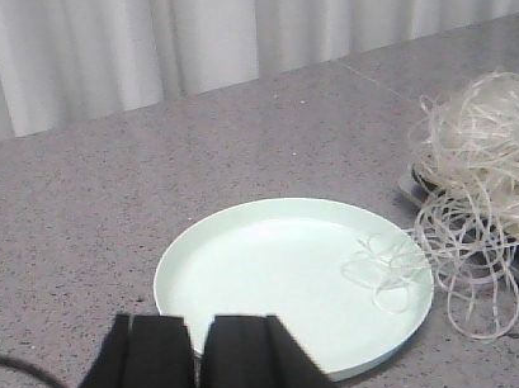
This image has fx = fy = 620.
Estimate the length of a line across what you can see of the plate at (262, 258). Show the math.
Physical span ≈ 18.3 cm
Edges: (161, 259), (429, 306)
Span in pixels = √((429 - 161)² + (306 - 259)²) = 272 px
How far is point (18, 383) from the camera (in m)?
0.390
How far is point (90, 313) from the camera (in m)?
0.438
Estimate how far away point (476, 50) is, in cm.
77.4
